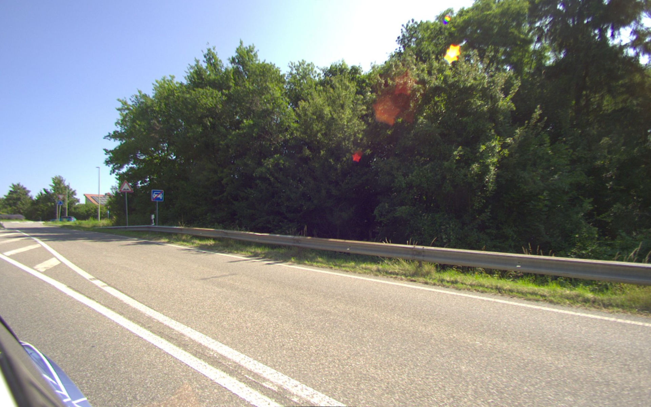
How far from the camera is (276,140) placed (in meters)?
18.9

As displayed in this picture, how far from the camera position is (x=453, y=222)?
39.4ft

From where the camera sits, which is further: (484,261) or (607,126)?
(607,126)

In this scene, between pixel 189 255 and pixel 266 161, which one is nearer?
pixel 189 255

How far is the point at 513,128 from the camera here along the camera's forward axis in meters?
13.3

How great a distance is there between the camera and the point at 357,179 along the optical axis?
14781 millimetres

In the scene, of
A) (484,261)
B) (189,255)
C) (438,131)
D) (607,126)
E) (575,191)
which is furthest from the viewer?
(607,126)

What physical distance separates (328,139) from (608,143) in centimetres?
1281

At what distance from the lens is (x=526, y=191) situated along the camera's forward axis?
11890 millimetres

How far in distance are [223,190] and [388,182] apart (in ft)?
38.8

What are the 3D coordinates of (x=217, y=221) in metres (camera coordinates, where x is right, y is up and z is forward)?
(-6.08, -1.13, 19.99)

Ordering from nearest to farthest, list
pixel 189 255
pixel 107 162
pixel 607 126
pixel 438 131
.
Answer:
pixel 189 255 < pixel 438 131 < pixel 607 126 < pixel 107 162

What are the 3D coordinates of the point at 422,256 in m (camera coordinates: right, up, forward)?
(2.27, -1.16, 7.49)

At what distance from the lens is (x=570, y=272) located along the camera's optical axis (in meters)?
5.66

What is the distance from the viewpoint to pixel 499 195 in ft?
45.3

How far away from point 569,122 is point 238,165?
55.3 ft

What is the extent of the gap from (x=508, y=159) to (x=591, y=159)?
4.81 meters

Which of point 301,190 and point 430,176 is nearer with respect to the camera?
point 430,176

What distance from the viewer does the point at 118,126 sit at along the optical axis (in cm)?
3230

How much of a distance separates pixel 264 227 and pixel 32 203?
84962 millimetres

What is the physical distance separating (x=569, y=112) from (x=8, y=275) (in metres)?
19.4

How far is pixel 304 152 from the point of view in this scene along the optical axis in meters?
19.1

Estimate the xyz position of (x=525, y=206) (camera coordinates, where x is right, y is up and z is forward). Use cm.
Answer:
(750, -13, 1239)
